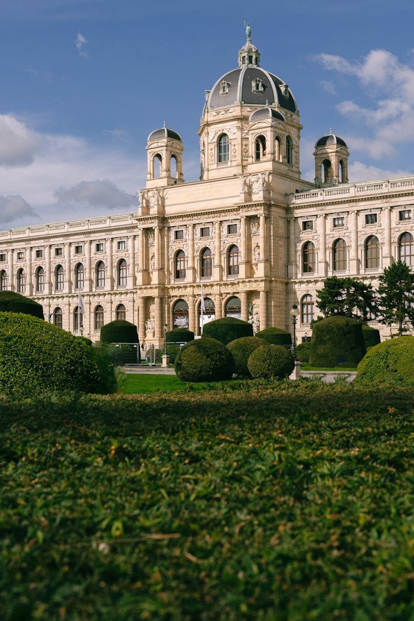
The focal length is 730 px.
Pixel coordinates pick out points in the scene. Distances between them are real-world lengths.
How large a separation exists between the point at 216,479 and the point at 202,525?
0.82 meters

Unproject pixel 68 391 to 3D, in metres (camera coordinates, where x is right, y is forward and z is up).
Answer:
(-2.00, 10.62, -1.17)

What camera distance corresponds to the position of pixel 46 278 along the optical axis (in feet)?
244

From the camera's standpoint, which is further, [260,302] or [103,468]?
[260,302]

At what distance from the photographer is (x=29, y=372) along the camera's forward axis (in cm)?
1122

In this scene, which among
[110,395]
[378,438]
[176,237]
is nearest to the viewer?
[378,438]

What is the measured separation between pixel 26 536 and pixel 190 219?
57.1 m

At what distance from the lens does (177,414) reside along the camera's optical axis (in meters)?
7.24

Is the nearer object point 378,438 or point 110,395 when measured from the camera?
point 378,438

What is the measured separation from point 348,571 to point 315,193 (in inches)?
2160

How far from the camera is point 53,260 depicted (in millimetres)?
73673

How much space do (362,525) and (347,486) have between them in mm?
722

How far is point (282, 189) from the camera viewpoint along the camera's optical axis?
58.2m

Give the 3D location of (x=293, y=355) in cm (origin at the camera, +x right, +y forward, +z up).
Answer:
(355, 2971, -182)

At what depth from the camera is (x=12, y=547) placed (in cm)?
352

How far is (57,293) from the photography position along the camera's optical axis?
239ft

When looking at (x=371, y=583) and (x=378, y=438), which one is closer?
(x=371, y=583)

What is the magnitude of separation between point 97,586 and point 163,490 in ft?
4.69

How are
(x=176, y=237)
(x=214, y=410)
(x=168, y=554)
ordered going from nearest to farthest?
(x=168, y=554), (x=214, y=410), (x=176, y=237)

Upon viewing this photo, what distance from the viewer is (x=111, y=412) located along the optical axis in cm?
758

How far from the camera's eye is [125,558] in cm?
336

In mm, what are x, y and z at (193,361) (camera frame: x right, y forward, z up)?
(-471, 25387, -1779)

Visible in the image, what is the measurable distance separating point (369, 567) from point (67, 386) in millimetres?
8757
